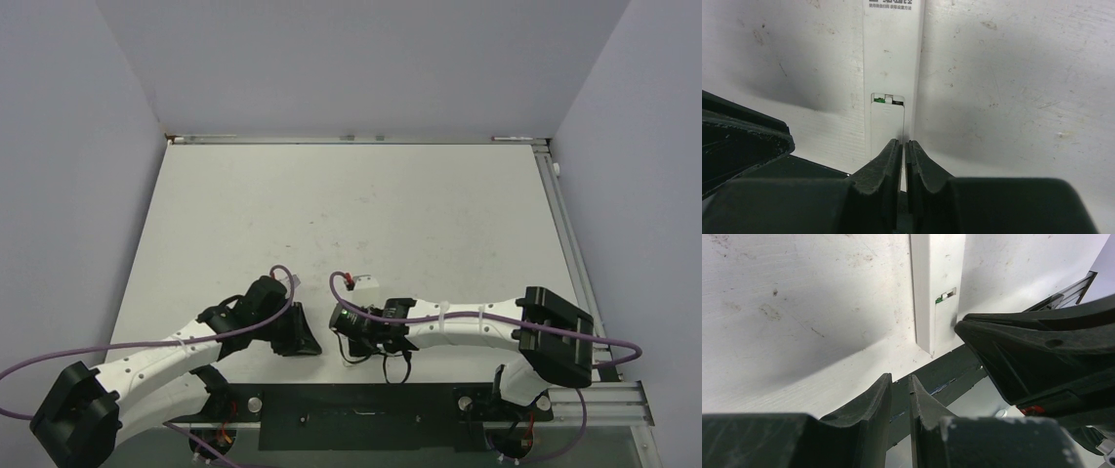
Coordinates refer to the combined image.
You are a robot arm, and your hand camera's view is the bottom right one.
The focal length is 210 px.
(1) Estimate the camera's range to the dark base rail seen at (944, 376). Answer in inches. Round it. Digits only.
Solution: 12
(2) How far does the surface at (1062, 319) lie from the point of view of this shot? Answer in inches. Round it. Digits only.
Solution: 5
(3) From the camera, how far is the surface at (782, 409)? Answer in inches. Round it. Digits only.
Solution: 6
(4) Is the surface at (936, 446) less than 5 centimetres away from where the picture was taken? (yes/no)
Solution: Yes
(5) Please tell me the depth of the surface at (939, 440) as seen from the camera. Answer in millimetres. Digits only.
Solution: 33
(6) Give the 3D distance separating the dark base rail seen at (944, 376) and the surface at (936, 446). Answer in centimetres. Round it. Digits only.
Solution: 27
